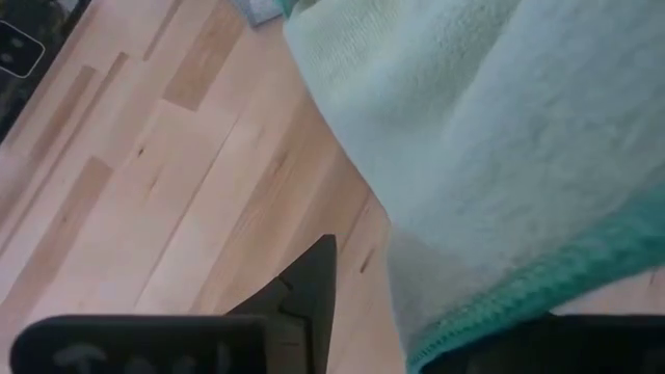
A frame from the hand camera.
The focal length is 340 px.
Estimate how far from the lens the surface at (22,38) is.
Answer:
around 13.4 inches
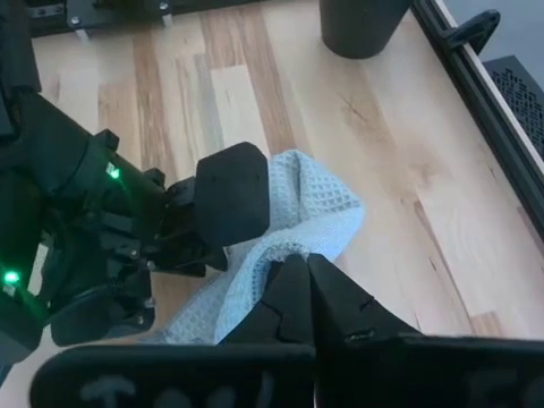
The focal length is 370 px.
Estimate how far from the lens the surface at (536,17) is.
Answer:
around 67.9 inches
